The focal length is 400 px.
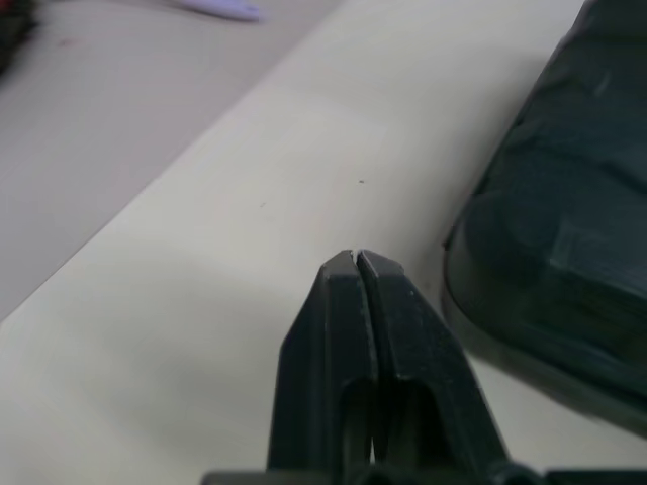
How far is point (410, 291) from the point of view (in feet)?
0.24

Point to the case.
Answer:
(566, 253)

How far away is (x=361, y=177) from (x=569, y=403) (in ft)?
0.43

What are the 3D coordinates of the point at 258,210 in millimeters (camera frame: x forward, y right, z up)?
(201, -32, 17)

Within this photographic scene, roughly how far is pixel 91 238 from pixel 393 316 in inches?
7.61

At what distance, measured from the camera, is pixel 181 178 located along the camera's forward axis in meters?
0.23

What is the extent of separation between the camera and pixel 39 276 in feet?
0.64

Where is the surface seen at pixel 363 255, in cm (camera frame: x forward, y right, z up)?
(8.7, 0.9, -0.2)

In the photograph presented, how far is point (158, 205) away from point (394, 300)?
18.0 centimetres

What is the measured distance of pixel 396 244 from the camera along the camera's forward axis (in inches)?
7.07

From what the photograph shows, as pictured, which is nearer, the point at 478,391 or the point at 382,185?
the point at 478,391

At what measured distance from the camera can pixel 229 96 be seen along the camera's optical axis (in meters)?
0.27

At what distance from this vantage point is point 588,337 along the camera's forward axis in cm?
12.2

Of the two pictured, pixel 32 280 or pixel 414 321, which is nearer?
pixel 414 321

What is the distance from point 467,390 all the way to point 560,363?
94mm

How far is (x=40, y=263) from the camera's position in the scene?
200 millimetres

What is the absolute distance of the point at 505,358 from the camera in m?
0.15

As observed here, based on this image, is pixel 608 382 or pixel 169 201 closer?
pixel 608 382
